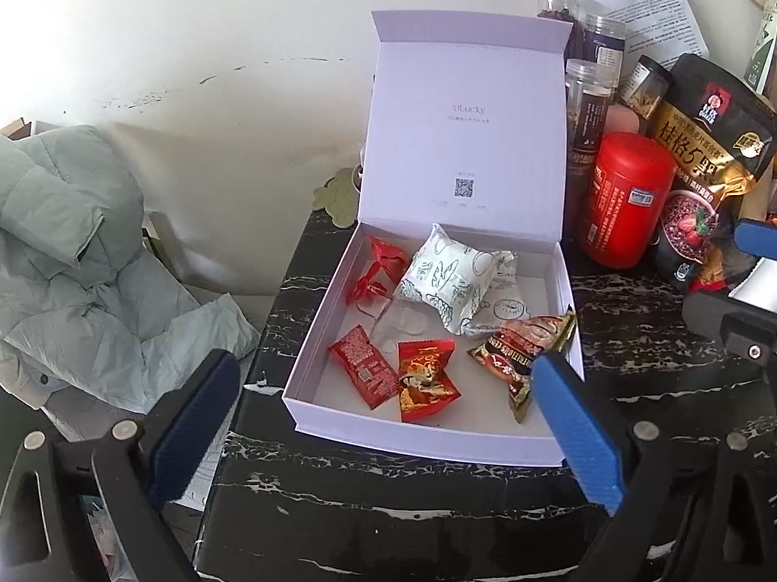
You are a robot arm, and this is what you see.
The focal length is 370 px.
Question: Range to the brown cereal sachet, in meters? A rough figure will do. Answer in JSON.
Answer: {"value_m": 0.28}

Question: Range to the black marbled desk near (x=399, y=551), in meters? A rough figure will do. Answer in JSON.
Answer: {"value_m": 0.20}

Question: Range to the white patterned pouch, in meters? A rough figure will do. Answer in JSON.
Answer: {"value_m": 0.31}

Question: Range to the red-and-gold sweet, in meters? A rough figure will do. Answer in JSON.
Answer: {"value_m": 0.29}

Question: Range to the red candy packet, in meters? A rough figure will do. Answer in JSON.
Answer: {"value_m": 0.31}

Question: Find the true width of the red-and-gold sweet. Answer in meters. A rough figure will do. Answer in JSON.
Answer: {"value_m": 0.04}

